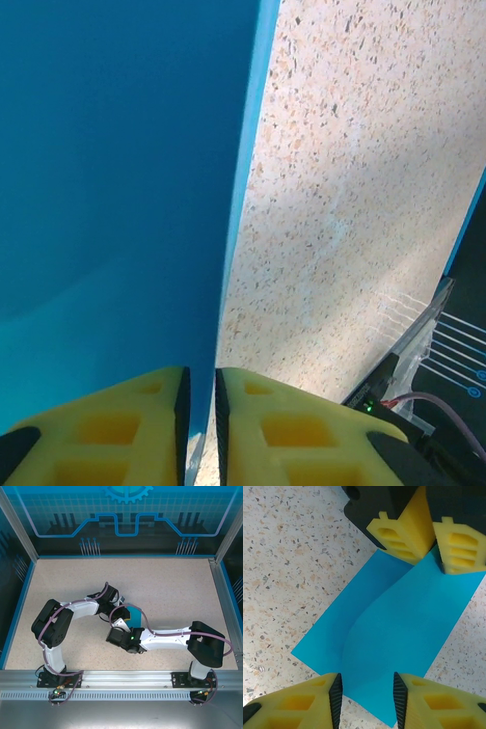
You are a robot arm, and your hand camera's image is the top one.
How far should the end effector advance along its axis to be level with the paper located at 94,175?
2.8 centimeters

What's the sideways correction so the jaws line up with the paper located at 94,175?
2.7 centimeters to the left

